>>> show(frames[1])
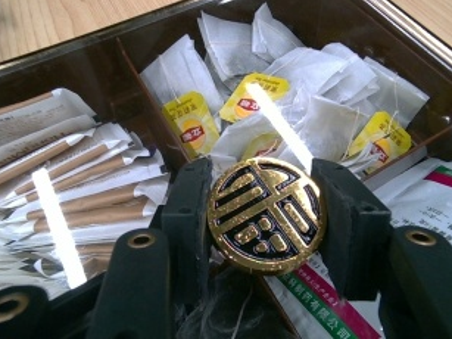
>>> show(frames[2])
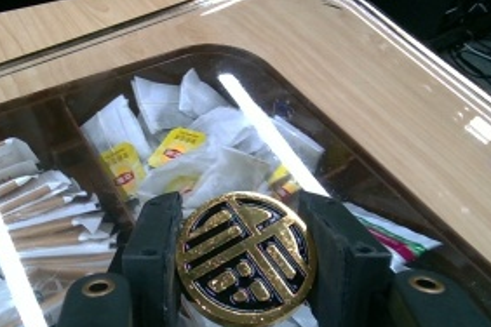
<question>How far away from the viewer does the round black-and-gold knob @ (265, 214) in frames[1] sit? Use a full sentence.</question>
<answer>From the lens, the round black-and-gold knob @ (265, 214) in frames[1] is about 89 mm away.</answer>
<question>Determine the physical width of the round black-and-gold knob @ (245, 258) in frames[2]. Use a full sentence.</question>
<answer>Edge to edge, the round black-and-gold knob @ (245, 258) in frames[2] spans 33 mm.</answer>
